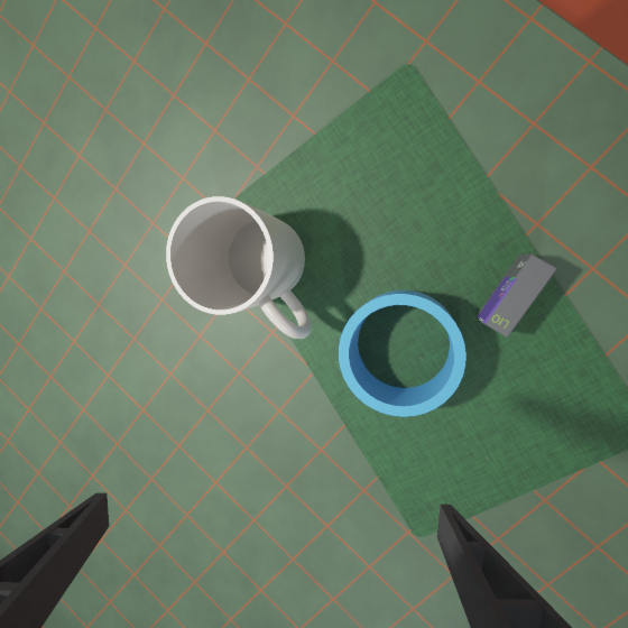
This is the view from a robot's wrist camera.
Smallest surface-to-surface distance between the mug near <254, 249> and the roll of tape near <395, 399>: 2.4 cm
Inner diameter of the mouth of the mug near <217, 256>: 7.3 cm
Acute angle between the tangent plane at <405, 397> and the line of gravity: 0°
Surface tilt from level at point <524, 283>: 0°
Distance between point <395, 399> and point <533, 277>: 13.2 cm
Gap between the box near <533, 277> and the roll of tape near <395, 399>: 1.7 cm
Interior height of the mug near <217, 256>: 8.5 cm
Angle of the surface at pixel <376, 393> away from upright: 1°
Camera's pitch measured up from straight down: 16°
